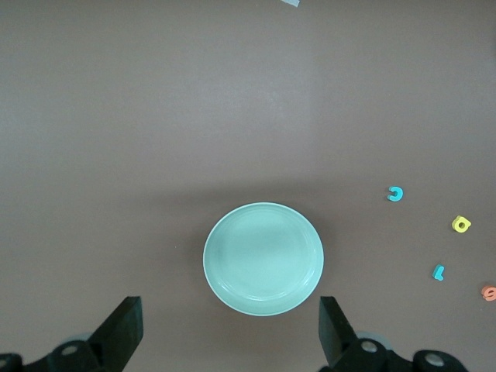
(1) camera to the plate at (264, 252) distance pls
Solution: I'd say 0.511 m.
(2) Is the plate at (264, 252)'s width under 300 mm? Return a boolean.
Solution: True
